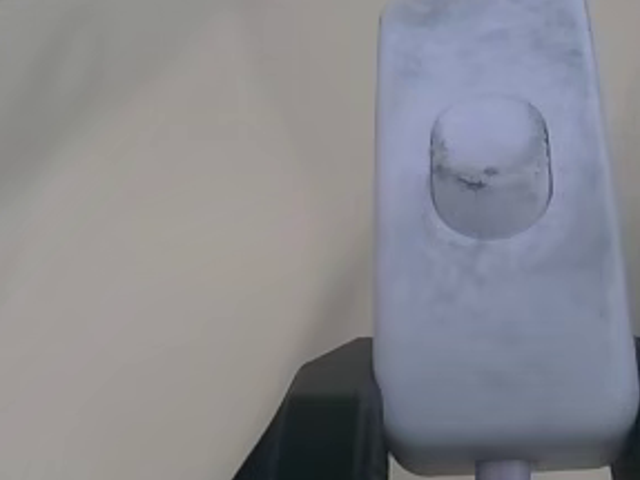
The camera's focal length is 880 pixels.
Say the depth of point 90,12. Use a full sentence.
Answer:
Along the camera's viewing axis, point 90,12 is 35.1 centimeters out.
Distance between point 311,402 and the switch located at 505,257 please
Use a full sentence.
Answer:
Taking depth into account, point 311,402 and the switch located at 505,257 are 2.3 centimeters apart.
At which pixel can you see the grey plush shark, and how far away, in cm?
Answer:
This photo doesn't show any grey plush shark.
